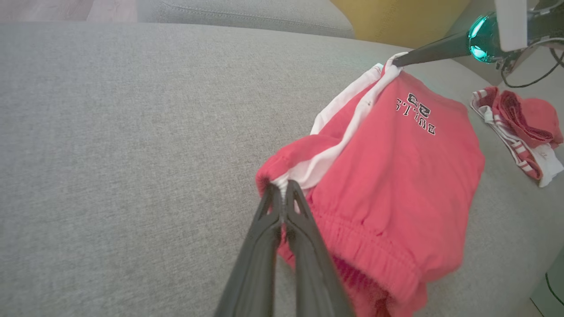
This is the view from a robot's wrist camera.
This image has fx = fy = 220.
For the point at (x=510, y=269) and the point at (x=224, y=218), whose distance to the camera is larger? the point at (x=510, y=269)
For the point at (x=265, y=66) and the point at (x=110, y=158), whose distance to the camera is larger? the point at (x=265, y=66)
For the point at (x=460, y=179) and the point at (x=49, y=204), whose distance to the camera is larger? the point at (x=460, y=179)
What's the length of the vector from the point at (x=460, y=179) to the point at (x=49, y=204)? Spell it out. thirty centimetres
